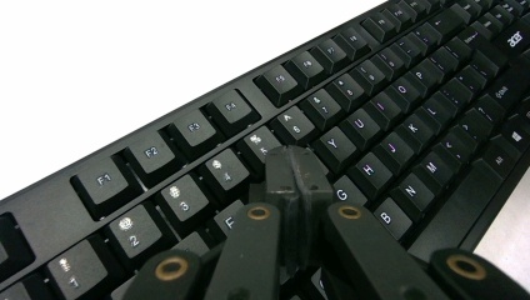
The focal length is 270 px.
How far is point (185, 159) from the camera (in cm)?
10.9
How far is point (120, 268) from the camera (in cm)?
8.8
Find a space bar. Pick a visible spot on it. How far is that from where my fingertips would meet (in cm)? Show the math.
Where the fingertips would meet: at (288, 168), depth ≈ 11.4 cm
Space bar: at (443, 235), depth ≈ 11.5 cm
Forward = object depth − fingertip depth = 11.5 − 11.4 = 0.1 cm
Right of the fingertips ≈ 6.6 cm
Down from the fingertips ≈ 2.9 cm
Straight-line distance = √(forward² + right² + down²) = √(0.1² + 6.6² + 2.9²) = 7.2 cm
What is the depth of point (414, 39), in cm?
16.5
